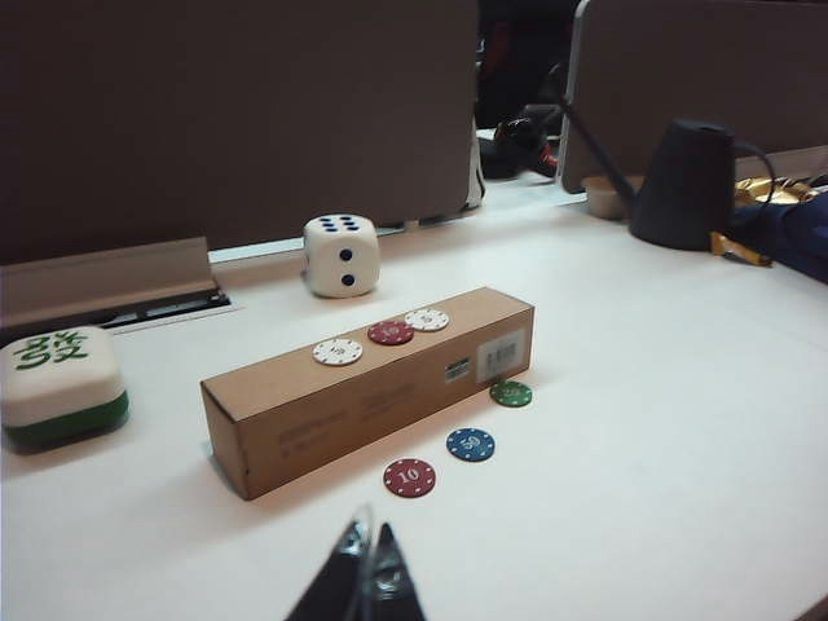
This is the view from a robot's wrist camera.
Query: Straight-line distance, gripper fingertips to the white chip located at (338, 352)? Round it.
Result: I estimate 37 cm.
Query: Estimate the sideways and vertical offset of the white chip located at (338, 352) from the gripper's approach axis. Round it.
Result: In the gripper frame, pointing the fingers straight at the white chip located at (338, 352) calls for a shift of 6 cm left and 17 cm down.
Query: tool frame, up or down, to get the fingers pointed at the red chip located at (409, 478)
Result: In the gripper's frame, the vertical direction toward the red chip located at (409, 478) is down.
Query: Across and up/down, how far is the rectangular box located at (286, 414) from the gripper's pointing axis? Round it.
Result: Move the gripper 9 cm left and 18 cm down.
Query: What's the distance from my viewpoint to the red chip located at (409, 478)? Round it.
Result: The depth is 43 cm.
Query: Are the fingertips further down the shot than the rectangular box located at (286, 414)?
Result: Yes.
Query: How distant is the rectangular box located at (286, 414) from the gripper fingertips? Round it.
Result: Approximately 32 cm.
